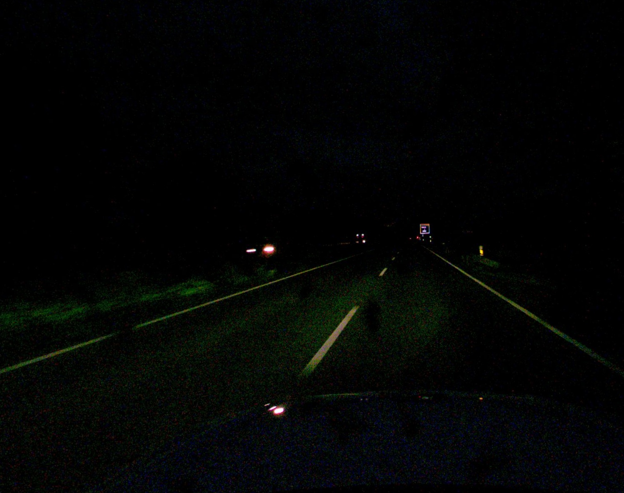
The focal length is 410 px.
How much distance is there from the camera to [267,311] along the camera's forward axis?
890cm

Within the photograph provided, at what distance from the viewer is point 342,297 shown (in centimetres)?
1048

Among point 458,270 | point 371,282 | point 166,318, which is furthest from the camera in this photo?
point 458,270

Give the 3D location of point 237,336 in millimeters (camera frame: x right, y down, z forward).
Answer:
(-1106, 1370, 6814)

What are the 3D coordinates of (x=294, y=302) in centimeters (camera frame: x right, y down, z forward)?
(-37, 130, 1006)

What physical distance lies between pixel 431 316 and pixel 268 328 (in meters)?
2.99

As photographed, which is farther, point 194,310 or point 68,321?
point 194,310

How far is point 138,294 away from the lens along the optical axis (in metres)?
9.81

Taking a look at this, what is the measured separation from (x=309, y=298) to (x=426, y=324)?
4.21 meters

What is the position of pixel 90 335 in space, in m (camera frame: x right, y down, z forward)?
(-3.37, 1.38, 7.48)

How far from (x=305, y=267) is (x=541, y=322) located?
1539 centimetres

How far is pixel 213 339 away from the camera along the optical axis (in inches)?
263

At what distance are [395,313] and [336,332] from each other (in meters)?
1.74

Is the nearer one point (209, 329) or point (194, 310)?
point (209, 329)

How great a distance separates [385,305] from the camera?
9.03 metres

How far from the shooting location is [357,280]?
1436 cm

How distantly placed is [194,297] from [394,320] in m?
5.64

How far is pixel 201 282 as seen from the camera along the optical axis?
38.6 ft

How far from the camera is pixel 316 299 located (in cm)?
1043

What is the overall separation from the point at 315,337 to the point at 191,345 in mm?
1724

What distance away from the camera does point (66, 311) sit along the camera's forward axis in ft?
26.3

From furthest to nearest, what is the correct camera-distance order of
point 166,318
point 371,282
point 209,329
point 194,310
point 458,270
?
point 458,270
point 371,282
point 194,310
point 166,318
point 209,329

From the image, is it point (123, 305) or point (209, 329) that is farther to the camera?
point (123, 305)
